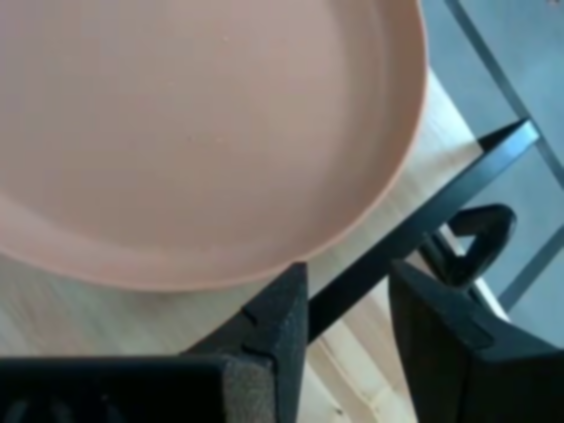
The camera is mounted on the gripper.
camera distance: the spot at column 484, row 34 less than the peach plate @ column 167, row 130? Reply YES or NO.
NO.

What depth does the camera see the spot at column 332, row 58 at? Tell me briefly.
Close to 16.0 centimeters.

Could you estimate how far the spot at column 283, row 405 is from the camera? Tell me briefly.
Somewhere near 6.6 centimeters.

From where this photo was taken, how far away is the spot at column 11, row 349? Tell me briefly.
That's 25.6 centimeters.

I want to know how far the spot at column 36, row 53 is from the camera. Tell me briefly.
Around 14.1 centimeters.

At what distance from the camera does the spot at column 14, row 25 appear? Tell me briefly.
14.4 centimeters from the camera.

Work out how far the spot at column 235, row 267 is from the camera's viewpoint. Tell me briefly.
About 12.7 centimeters from the camera.

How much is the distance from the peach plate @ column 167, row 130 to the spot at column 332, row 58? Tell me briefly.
7.5 centimeters

